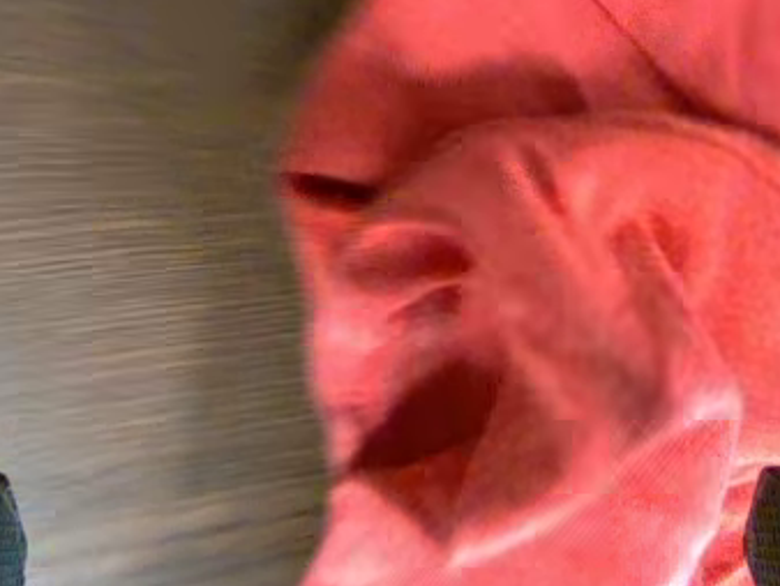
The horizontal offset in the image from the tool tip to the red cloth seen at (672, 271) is 4.9 cm right.
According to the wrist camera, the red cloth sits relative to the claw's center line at 1.3 cm up.
